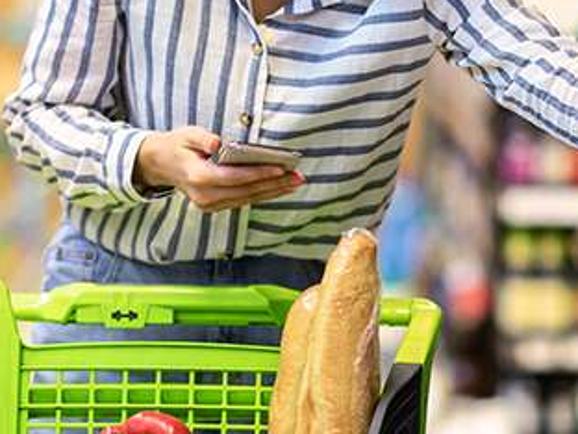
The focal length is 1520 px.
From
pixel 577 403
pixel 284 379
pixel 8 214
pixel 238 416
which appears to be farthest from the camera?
pixel 8 214

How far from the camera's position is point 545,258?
494cm

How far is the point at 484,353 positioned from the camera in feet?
16.3

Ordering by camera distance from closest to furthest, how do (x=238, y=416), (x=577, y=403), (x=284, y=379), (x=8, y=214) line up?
(x=284, y=379)
(x=238, y=416)
(x=577, y=403)
(x=8, y=214)

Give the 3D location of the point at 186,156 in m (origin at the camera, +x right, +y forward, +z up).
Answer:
(-0.11, 1.57, 0.06)

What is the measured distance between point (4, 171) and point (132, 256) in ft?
21.1

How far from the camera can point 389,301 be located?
164 centimetres

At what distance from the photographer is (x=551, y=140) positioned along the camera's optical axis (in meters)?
4.79

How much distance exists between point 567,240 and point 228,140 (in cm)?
333

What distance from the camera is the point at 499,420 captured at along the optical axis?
4.69m

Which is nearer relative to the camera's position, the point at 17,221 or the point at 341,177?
the point at 341,177

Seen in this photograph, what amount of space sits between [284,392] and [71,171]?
396 mm

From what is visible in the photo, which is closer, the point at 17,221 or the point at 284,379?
the point at 284,379

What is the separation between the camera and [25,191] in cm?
913

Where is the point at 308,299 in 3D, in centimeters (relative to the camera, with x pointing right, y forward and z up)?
(2, 150, -8)

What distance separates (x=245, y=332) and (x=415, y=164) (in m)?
8.69

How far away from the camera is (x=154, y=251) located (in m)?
1.92

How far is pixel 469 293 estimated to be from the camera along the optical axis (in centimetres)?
542

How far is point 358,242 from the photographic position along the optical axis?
1466 mm

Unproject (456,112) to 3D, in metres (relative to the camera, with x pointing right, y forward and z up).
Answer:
(0.75, 6.76, 0.47)

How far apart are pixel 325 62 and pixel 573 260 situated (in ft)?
10.7

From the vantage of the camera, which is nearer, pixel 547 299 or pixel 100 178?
pixel 100 178

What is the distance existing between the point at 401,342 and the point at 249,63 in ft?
1.49
